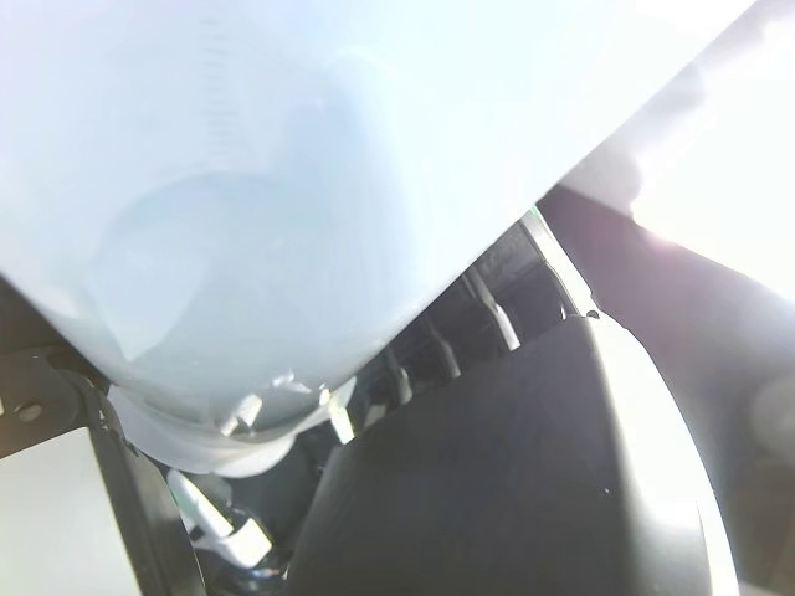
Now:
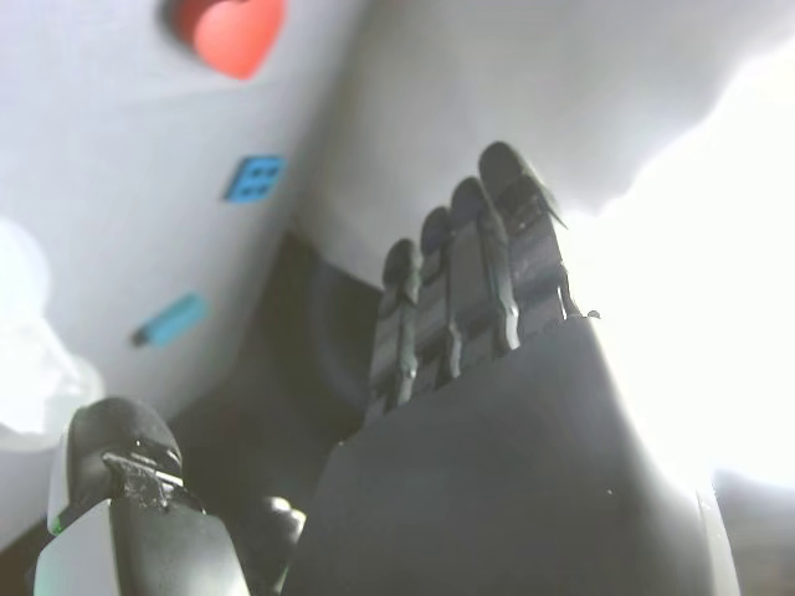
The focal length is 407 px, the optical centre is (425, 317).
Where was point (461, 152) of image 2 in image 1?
out of view
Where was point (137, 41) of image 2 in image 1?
out of view
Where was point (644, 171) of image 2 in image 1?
out of view
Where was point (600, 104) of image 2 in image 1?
out of view
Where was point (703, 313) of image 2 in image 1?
out of view
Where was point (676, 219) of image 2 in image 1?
out of view
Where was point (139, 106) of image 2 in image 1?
out of view
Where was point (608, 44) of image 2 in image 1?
out of view
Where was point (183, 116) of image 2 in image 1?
out of view
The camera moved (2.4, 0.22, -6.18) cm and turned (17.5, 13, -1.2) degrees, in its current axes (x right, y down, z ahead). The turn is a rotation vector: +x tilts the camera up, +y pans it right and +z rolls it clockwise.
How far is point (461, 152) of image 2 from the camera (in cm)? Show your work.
Match in image 1: out of view, so can't triangulate
Estimated depth ≈ 40.7 cm
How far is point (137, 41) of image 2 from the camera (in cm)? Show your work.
Match in image 1: out of view, so can't triangulate
Estimated depth ≈ 19.6 cm
